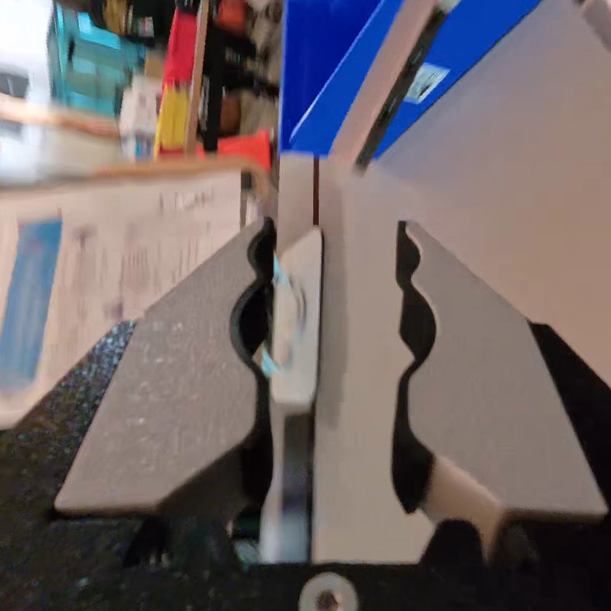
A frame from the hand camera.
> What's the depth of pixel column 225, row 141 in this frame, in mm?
Roughly 3621 millimetres.
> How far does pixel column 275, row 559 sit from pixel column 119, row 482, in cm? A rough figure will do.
The distance is about 64 centimetres.
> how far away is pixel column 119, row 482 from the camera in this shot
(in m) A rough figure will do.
Roughly 0.07 metres.
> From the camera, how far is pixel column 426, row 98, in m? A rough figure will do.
Depth: 0.40 metres.
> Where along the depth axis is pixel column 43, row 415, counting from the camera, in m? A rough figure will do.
Around 0.08 metres.
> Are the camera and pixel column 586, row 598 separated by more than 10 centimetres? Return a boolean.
False
